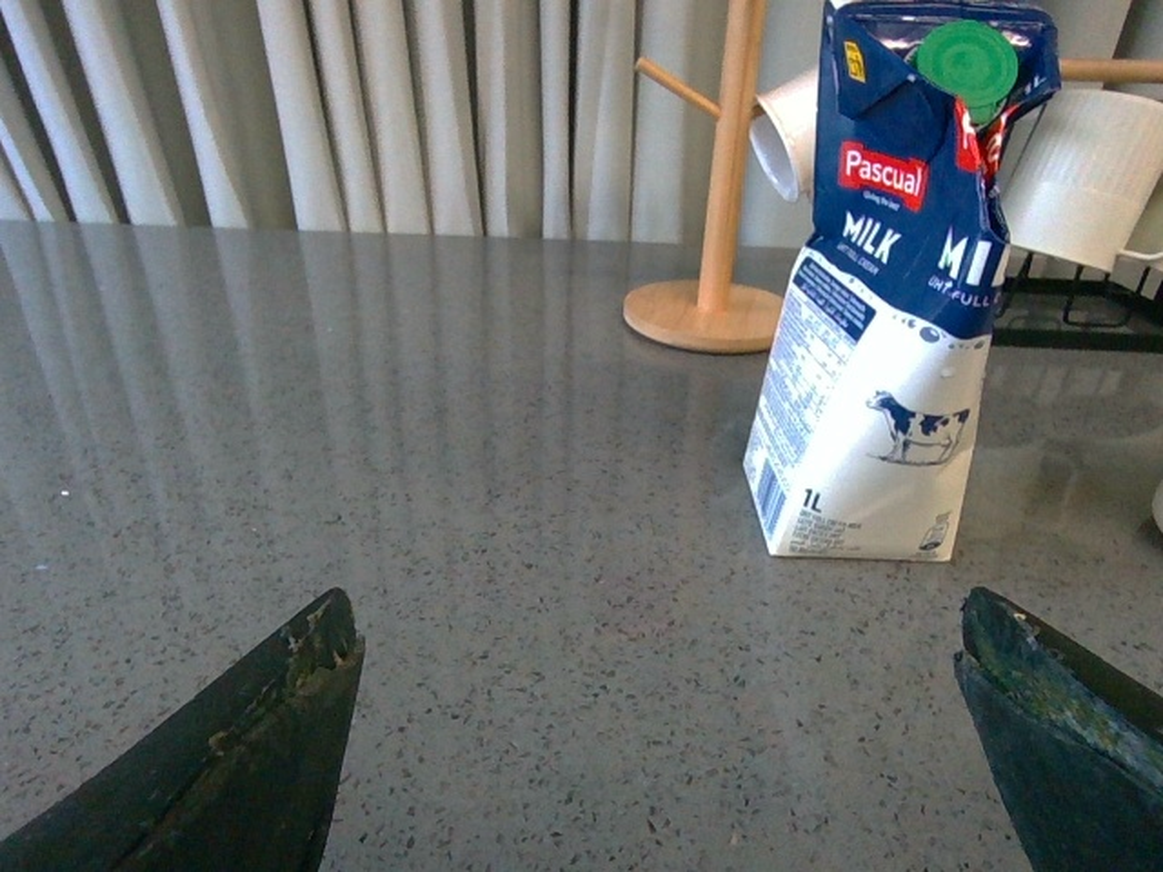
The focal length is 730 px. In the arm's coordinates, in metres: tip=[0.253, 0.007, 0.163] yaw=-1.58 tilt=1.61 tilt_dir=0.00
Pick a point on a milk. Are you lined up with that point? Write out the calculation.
Milk: at (891, 309)
Where the gripper would land if lowered straight down: below the image
Error right in the image: about 0.094 m
Error up in the image: about 0.153 m
Image right, in the arm's axes = (cos(yaw), sin(yaw)) = (cos(-1.58), sin(-1.58)) = (-0.009, -1.000)
Image up, in the arm's axes = (-sin(yaw), cos(yaw)) = (1.000, -0.009)
Move = error right * image right + error up * image up = 0.094 * (-0.009, -1.000) + 0.153 * (1.000, -0.009) = (0.152, -0.095) m
New position = tip + move = (0.253, 0.007) + (0.152, -0.095) = (0.405, -0.088) m
Distance to move = sqrt(0.152^2 + (-0.095)^2) = 0.179 m
Lined up (within 0.02 m)? 0.179 >= 0.02, so no
